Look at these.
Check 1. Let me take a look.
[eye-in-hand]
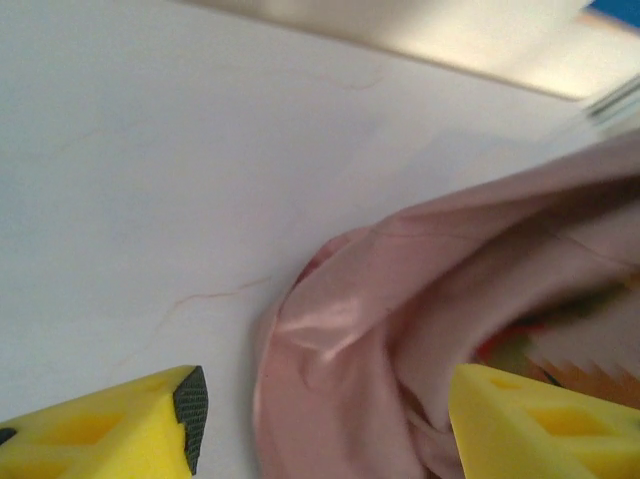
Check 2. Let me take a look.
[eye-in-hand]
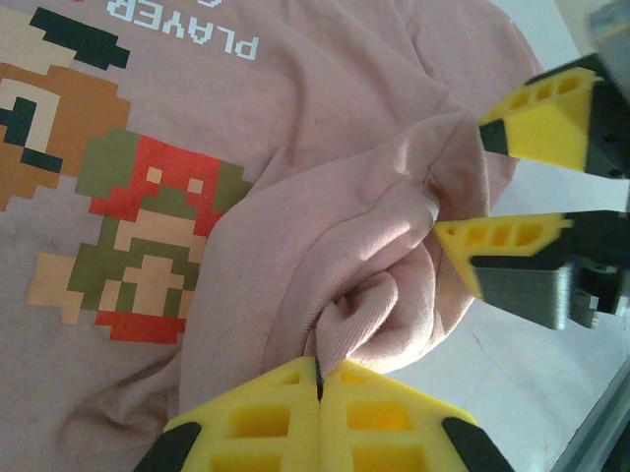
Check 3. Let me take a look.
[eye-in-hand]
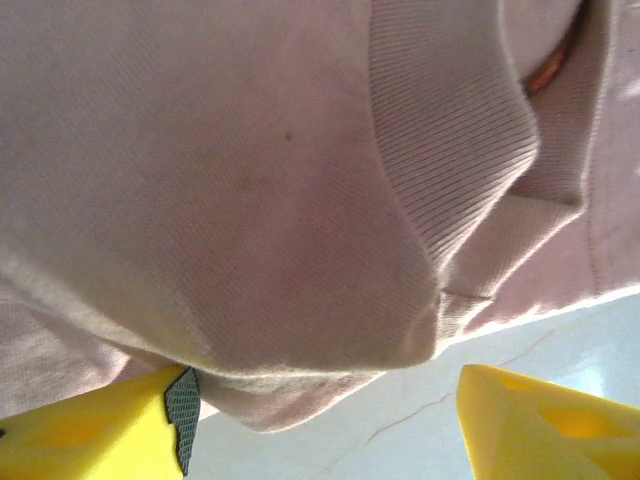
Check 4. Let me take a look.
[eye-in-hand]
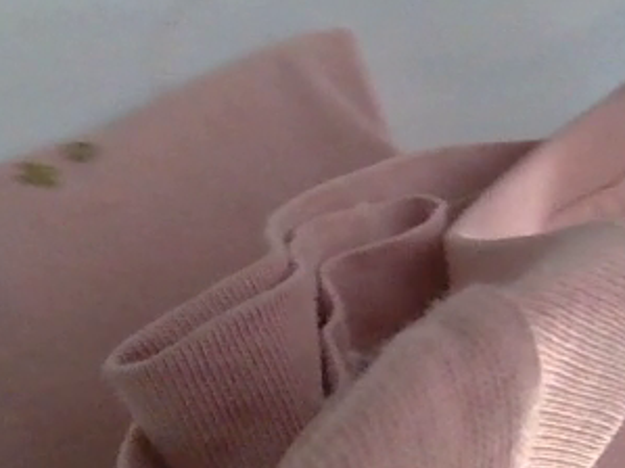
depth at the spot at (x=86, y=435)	20.0 centimeters
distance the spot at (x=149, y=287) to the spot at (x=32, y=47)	7.0 centimeters
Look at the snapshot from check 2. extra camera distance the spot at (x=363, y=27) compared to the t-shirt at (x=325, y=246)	14.1 centimeters
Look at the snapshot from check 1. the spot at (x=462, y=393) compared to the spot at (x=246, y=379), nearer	the spot at (x=462, y=393)
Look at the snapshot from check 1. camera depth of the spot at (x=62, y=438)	6.5 centimeters
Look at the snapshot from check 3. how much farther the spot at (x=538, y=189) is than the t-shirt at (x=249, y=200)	3.2 centimeters
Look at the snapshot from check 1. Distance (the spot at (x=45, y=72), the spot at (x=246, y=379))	27.1 centimeters
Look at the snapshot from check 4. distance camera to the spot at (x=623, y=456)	16.7 centimeters
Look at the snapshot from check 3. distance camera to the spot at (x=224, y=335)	9.6 centimeters
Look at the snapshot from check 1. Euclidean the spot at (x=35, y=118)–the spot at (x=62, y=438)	28.9 centimeters
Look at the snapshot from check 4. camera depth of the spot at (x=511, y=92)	35.2 centimeters
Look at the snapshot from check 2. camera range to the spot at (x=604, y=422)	34.8 centimeters
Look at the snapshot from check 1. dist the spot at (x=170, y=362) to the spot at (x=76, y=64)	24.1 centimeters
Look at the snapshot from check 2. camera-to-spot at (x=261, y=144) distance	21.5 centimeters
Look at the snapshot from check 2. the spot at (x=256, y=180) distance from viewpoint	20.9 centimeters
